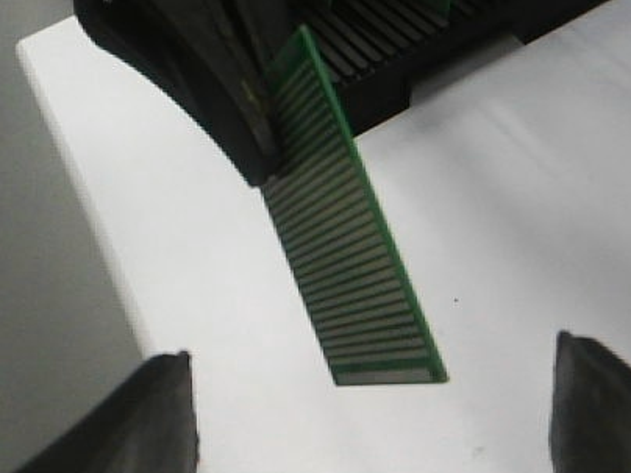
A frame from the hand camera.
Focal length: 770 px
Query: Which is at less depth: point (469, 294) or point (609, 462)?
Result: point (609, 462)
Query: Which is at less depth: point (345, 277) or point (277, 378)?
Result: point (345, 277)
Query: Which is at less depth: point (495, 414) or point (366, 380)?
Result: point (366, 380)
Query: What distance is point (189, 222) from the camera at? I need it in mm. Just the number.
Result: 443
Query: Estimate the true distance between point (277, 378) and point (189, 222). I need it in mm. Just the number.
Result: 117
